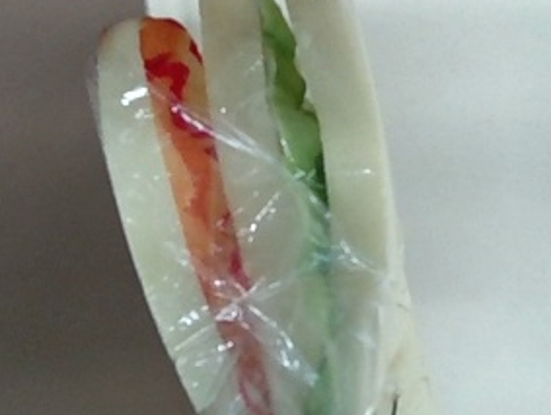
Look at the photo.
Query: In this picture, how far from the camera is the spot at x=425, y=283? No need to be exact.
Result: Approx. 31 cm
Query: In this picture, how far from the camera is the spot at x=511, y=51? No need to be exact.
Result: Approx. 26 cm
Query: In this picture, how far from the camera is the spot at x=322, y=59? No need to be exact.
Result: Approx. 15 cm
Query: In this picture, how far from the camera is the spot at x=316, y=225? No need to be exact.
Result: Approx. 14 cm
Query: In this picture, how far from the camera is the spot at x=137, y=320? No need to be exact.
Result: Approx. 35 cm
